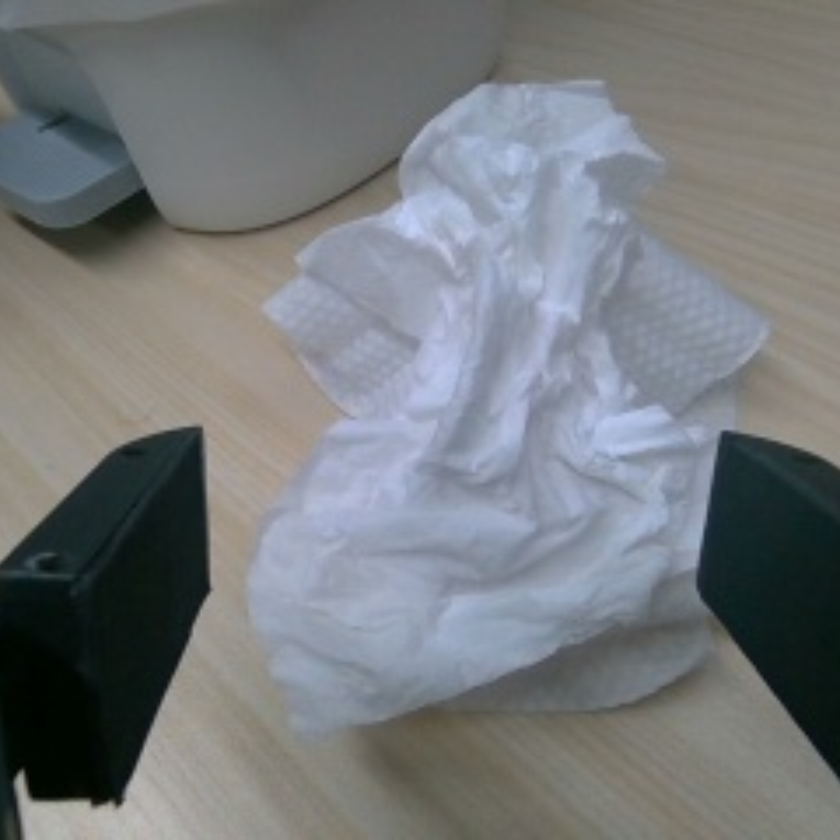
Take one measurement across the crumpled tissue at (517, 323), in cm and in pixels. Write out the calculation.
Physical span ≈ 13.4 cm
Edges: (492, 709), (533, 84)
Span in pixels = √((533 - 492)² + (709 - 84)²) = 626 px
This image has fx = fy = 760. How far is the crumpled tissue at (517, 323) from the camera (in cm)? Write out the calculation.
Distance from the camera = focal length × physical span / span in pixels = 760 × 13.4 / 626 = 16.3 cm
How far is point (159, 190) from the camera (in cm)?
25.2
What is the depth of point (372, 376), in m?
0.200
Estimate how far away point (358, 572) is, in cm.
14.4
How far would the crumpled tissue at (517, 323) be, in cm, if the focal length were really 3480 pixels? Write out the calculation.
Distance from the camera = focal length × physical span / span in pixels = 3480 × 13.4 / 626 = 74.5 cm
